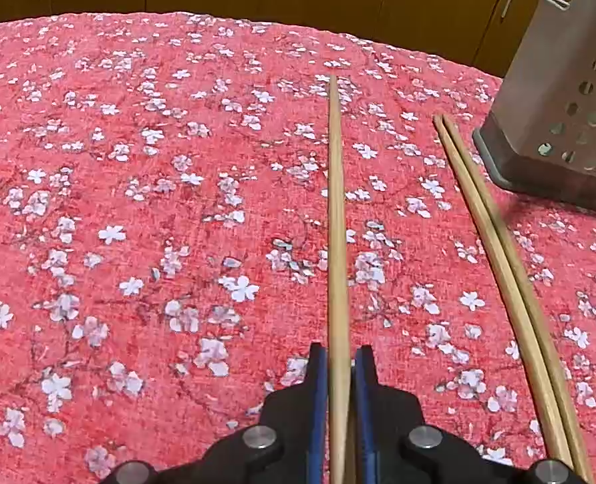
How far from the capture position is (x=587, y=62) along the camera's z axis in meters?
0.14

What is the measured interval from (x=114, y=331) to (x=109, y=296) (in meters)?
0.01

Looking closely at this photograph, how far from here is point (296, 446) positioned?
7.2 cm

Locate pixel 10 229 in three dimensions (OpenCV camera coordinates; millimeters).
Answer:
(-122, -6, 142)

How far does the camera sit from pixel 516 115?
0.630ft

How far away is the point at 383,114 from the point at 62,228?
0.606ft

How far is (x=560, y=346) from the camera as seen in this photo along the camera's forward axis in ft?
0.47

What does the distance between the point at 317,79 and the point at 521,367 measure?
0.21 meters

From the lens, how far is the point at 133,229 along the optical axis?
15.2 centimetres

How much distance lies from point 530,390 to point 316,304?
3.50 inches

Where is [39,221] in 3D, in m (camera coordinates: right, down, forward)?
(-0.109, -0.010, 0.147)

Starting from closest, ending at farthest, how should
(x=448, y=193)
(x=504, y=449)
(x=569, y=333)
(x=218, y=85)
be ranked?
1. (x=504, y=449)
2. (x=569, y=333)
3. (x=448, y=193)
4. (x=218, y=85)

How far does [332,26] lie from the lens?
3.911 ft

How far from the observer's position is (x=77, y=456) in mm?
95

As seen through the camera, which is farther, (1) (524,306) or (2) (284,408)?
(1) (524,306)

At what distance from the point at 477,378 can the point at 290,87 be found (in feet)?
0.63

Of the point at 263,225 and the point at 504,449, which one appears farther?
the point at 263,225

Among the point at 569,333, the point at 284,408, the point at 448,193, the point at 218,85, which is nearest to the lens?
the point at 284,408

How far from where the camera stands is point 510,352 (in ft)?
0.46

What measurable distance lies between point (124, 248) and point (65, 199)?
4.2 centimetres

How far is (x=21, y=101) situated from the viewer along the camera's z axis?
0.20 meters

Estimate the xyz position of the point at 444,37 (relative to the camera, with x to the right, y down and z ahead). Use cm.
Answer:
(47.3, -69.6, 119.0)

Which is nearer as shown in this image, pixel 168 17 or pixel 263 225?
pixel 263 225
